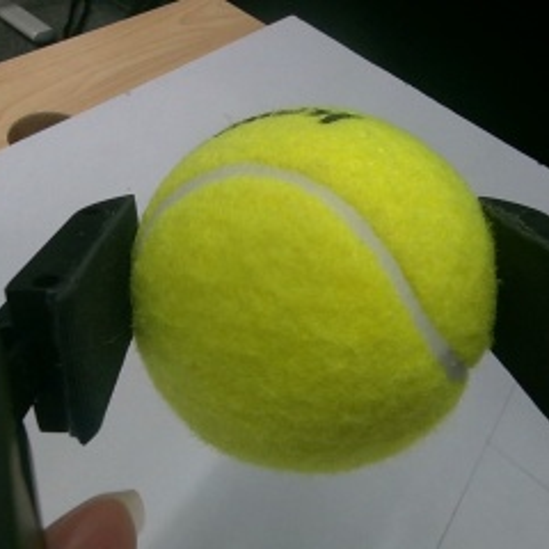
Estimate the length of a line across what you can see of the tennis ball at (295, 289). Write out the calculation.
Real size ~ 6.8 cm
Edge pixels: (133, 289), (495, 289)
Size in the image = 495 - 133 = 362 px
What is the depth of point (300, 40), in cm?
42.5
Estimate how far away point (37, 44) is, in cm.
142.5
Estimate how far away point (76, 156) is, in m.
0.290
